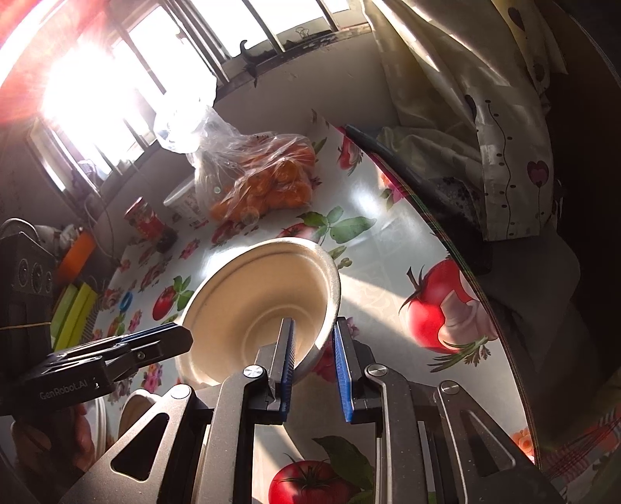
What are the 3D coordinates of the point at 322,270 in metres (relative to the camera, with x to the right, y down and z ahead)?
(0.008, 0.004, 0.155)

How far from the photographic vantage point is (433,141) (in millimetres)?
392

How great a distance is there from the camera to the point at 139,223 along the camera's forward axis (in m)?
0.43

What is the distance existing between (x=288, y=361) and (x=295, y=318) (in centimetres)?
9.2

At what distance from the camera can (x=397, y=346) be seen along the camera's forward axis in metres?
0.15

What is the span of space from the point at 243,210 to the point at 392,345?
289mm

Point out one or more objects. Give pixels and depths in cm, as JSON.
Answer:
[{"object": "tan bowl", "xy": [248, 306], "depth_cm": 19.4}]

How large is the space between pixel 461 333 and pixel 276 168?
283 millimetres

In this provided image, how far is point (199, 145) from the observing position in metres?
0.23

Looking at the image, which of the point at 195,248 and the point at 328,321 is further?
the point at 195,248

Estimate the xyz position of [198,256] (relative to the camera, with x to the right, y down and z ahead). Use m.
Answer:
(-0.191, -0.013, 0.378)

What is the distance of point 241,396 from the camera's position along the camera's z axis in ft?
0.21

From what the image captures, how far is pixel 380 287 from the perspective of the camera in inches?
7.31

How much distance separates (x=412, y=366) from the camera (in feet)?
0.45

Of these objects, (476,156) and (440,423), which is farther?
(476,156)

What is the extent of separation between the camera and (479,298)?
125 millimetres

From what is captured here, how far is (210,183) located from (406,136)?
1.354 feet

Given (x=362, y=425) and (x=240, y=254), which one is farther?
(x=240, y=254)
